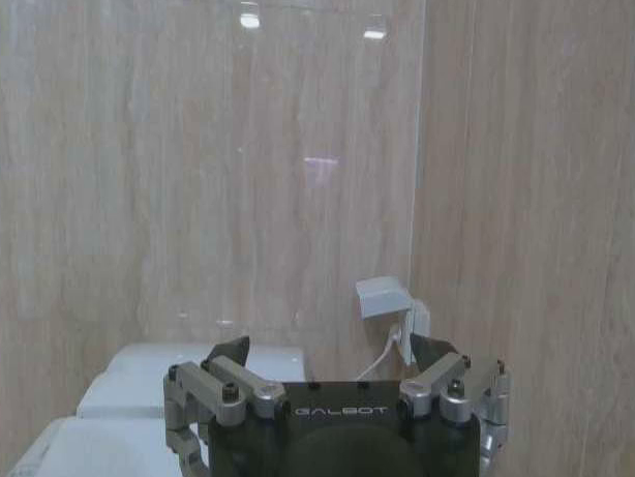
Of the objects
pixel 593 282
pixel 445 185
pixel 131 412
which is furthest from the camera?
pixel 445 185

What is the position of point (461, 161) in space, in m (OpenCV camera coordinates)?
(0.276, -0.110, 0.638)

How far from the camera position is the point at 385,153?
0.858 m

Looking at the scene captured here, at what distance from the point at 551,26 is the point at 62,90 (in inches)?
39.29

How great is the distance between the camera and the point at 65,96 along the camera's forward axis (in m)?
0.811

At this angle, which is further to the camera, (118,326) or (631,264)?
(118,326)

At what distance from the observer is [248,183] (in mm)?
840

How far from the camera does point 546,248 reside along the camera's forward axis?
41.4 cm

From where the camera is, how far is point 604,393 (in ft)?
1.078

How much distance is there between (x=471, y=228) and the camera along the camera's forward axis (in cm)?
59.4

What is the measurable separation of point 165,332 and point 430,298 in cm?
66.4

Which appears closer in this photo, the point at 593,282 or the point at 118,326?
the point at 593,282

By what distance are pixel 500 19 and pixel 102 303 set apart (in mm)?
978

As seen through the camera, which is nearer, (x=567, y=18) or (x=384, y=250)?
(x=567, y=18)

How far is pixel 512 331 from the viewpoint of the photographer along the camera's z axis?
1.545ft

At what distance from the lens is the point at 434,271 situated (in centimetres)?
73.7

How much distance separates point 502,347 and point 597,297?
0.170m

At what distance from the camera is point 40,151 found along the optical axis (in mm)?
816

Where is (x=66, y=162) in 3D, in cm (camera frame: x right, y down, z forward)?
(-61.6, -13.9, 81.9)

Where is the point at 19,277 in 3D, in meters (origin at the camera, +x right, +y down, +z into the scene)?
(-0.750, 0.074, 0.835)

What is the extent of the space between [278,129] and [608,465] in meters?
0.737

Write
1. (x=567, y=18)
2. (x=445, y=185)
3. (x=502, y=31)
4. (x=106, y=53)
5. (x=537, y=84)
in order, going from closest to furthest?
(x=567, y=18), (x=537, y=84), (x=502, y=31), (x=445, y=185), (x=106, y=53)

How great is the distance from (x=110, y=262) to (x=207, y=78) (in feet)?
1.392
